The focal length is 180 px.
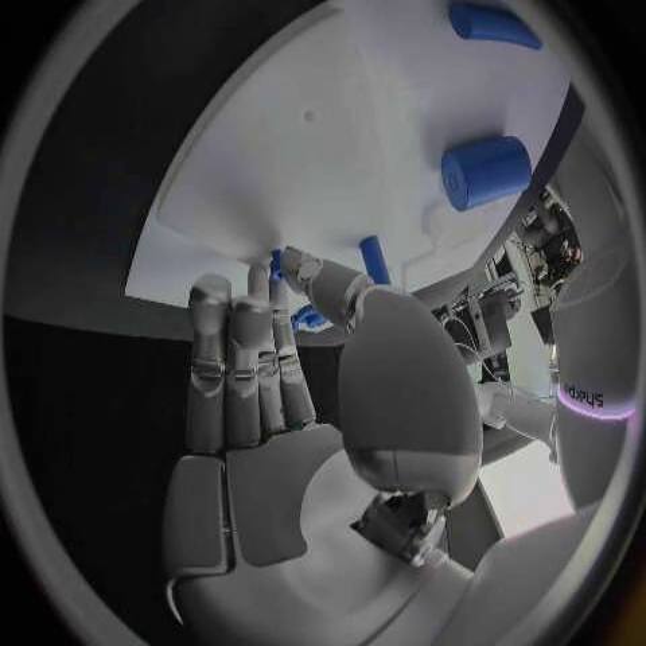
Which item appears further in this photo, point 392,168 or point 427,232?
point 427,232

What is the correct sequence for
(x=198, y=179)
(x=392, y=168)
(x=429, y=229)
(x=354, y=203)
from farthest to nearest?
(x=429, y=229), (x=354, y=203), (x=392, y=168), (x=198, y=179)

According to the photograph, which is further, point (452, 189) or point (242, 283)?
point (242, 283)

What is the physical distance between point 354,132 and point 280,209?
0.056 m

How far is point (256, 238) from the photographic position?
0.119 m

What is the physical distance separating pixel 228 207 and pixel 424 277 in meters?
0.306

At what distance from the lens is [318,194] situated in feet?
0.332

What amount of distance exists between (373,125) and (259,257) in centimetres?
11.1

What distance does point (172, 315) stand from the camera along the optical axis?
0.186 metres

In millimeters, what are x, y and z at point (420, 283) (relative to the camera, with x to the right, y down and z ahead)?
(194, -57, 307)

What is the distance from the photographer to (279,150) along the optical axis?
0.228 feet

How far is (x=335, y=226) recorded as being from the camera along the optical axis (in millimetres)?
133

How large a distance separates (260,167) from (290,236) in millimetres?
55

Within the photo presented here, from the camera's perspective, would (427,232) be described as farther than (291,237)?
Yes

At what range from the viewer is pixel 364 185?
10.2 centimetres

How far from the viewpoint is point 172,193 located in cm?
6.6

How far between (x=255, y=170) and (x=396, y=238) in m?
0.142

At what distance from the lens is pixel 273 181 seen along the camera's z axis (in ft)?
0.275

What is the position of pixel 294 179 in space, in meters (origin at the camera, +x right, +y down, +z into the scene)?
(-0.013, -0.062, 0.087)

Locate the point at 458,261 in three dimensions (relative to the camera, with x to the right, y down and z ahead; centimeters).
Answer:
(23.7, -8.1, 24.6)

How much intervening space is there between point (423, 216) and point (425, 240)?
45 mm

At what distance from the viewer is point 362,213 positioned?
4.94 inches

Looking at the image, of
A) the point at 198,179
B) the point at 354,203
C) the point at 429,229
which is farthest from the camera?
the point at 429,229
